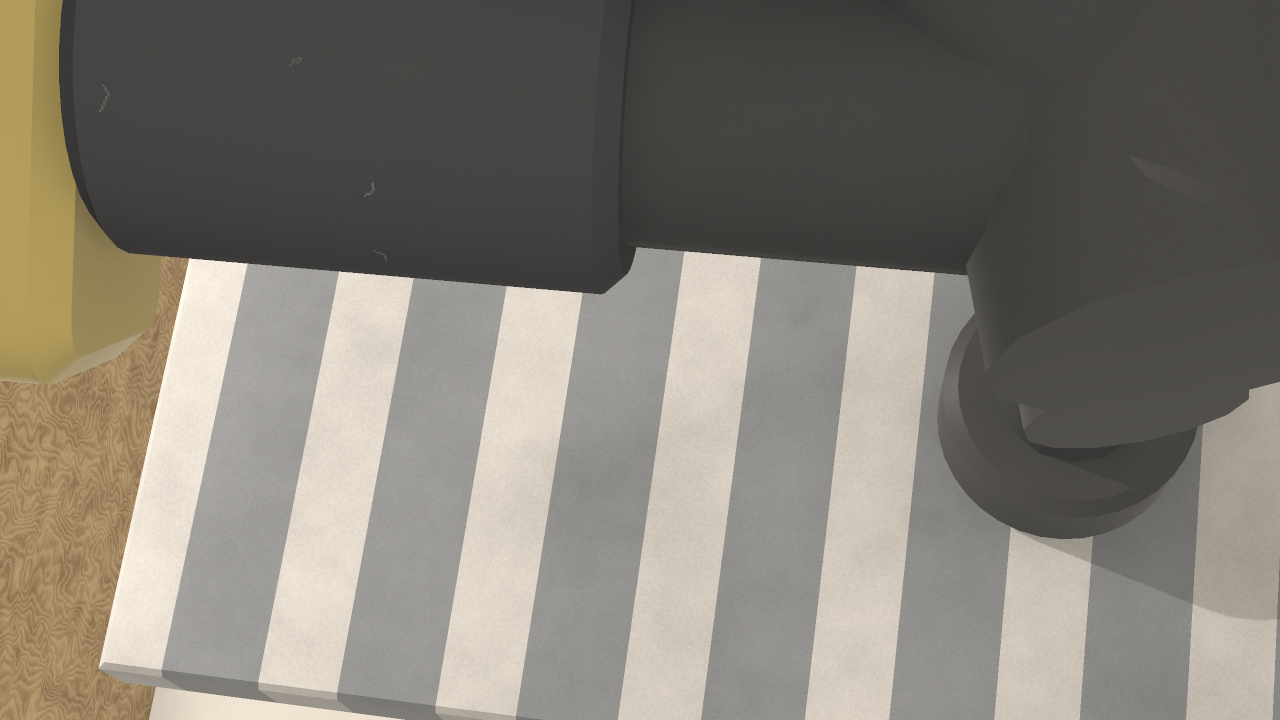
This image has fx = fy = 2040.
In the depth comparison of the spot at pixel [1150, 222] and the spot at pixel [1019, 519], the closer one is the spot at pixel [1150, 222].
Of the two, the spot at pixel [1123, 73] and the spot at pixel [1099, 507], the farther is the spot at pixel [1099, 507].
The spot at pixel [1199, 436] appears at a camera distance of 62.7 cm.
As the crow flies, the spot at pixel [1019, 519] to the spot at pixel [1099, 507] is 2.7 cm.
